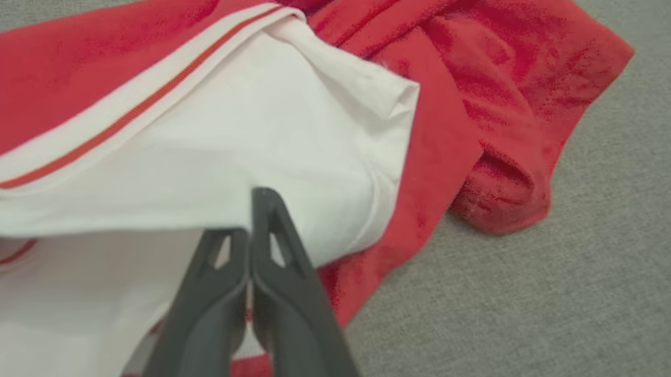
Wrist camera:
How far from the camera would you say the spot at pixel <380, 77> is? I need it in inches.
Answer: The depth is 7.0 in.
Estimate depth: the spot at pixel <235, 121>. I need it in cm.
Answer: The depth is 14.6 cm.
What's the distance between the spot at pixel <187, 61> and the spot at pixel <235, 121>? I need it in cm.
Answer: Just about 3.0 cm.
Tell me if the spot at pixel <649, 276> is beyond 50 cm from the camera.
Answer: No
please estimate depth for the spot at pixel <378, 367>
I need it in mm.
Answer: Estimated at 166 mm.
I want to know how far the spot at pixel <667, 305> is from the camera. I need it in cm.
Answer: 21.9 cm, roughly.
